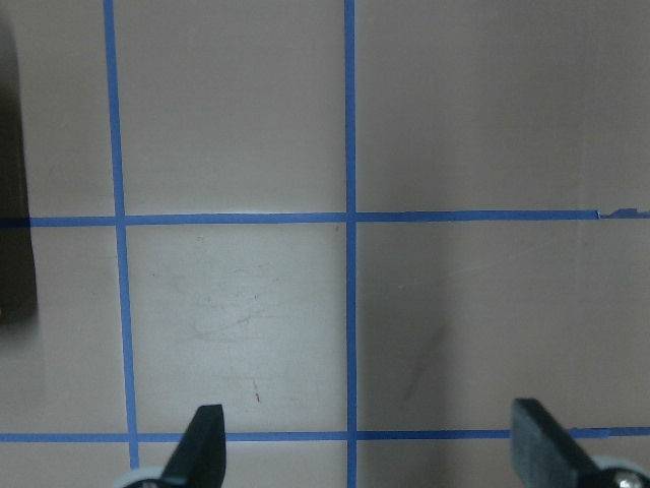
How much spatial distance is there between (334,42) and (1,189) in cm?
37.3

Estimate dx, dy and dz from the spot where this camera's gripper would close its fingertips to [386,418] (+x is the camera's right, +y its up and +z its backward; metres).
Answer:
(0.050, -0.131, -0.348)

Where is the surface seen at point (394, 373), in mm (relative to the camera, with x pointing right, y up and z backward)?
(70, -140, -503)

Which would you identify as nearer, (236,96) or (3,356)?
(236,96)

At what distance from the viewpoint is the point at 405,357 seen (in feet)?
1.64

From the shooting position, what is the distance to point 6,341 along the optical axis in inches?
19.71

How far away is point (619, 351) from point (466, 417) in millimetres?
176

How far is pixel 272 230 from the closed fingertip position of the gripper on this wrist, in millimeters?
341

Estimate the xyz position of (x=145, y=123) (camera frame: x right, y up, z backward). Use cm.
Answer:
(-18.6, 12.1, -47.5)

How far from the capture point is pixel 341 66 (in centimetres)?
46.7

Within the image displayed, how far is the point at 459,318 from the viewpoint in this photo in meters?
0.50

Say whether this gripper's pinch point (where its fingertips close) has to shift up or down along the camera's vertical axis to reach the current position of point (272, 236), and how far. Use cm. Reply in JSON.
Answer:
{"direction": "up", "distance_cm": 6.5}

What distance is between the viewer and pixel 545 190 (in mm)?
480

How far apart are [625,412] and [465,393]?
0.17 meters

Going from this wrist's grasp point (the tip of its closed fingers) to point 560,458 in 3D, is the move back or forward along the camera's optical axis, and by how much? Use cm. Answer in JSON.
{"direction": "back", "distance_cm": 4.6}

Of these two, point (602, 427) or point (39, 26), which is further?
point (602, 427)

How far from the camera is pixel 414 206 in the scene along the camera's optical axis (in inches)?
19.01

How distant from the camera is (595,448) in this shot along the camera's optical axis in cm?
51.1

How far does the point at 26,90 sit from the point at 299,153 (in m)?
0.28

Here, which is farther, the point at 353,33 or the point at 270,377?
the point at 270,377

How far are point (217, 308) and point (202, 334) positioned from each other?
0.109 feet

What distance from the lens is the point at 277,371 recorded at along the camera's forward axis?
1.651 feet

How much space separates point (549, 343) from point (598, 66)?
0.937ft

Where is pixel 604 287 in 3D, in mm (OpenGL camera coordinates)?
(288, -46, -491)

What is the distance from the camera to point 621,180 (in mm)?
478
